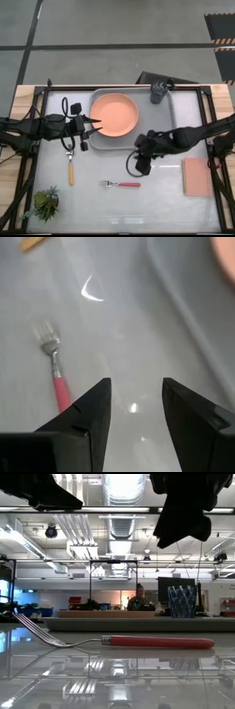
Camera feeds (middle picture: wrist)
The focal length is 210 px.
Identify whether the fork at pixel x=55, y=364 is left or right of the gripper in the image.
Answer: Left
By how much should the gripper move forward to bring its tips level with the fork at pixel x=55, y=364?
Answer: 15.5 cm
